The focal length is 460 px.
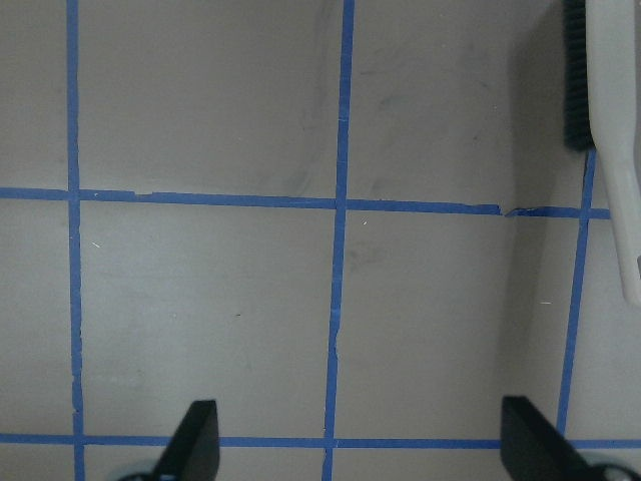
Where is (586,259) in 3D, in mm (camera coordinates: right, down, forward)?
(256, 21, 456)

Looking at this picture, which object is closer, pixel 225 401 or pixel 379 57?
pixel 379 57

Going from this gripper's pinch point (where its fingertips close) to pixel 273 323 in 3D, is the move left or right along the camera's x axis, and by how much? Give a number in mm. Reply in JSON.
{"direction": "left", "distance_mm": 62}

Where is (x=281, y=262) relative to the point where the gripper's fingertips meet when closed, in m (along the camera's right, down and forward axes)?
(-0.053, -0.037, 0.281)

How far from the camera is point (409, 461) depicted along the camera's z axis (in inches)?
18.60

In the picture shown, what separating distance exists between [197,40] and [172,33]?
0.074 feet

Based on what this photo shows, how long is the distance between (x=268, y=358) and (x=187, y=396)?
8.8 centimetres

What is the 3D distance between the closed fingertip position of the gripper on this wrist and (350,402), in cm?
31.9

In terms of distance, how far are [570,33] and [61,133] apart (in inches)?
18.70

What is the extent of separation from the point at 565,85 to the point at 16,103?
19.75 inches

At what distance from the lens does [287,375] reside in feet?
1.492

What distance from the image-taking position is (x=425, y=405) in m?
0.466

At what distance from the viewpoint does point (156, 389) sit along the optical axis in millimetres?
450

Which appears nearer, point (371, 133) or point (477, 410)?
point (371, 133)

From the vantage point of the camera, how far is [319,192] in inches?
17.11

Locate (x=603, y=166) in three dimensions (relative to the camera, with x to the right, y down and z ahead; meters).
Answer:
(0.234, -0.060, 0.390)

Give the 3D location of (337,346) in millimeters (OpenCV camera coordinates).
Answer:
(10, 107, 453)

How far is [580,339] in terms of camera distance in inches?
18.33

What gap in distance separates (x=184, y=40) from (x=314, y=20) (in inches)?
4.62

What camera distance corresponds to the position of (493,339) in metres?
0.461

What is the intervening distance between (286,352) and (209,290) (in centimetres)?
9.6

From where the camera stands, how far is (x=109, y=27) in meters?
0.406

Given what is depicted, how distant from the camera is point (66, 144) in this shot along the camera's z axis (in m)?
0.417

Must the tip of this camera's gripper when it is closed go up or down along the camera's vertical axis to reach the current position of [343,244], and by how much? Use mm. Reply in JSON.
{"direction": "up", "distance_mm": 54}

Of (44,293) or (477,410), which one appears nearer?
(44,293)
